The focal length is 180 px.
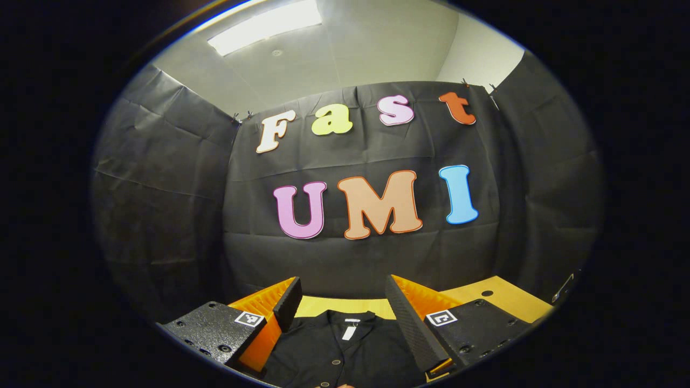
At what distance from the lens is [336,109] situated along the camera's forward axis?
2.810 feet

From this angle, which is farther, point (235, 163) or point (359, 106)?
point (235, 163)

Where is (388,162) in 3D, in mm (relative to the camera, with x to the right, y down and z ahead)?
(192, -170, 726)

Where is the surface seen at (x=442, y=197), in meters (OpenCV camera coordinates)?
(0.410, 0.006, 0.639)

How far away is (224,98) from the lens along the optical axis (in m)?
1.76

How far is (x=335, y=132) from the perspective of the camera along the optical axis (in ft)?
2.72

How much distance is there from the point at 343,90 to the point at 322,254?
3.509 feet

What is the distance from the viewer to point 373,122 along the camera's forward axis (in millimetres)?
790

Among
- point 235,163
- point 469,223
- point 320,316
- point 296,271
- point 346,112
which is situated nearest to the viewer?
point 320,316

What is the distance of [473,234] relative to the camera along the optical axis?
22.26 inches

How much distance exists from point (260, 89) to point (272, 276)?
2.60 m

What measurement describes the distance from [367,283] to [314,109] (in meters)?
1.10

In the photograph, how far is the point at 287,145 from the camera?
90.0 centimetres

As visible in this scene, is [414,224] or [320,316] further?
[414,224]

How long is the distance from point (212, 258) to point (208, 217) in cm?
29.0

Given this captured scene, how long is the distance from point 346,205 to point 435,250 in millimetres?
448

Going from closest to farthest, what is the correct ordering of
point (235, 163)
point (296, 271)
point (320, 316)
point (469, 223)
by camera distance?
point (320, 316)
point (469, 223)
point (296, 271)
point (235, 163)

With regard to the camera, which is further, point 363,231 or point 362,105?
point 362,105

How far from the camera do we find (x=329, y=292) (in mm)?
685

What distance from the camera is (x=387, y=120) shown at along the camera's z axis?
769mm

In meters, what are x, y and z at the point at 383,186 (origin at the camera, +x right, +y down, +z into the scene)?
(0.163, -0.049, 0.708)

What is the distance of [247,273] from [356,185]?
85.0cm

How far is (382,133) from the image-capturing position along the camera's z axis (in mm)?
765
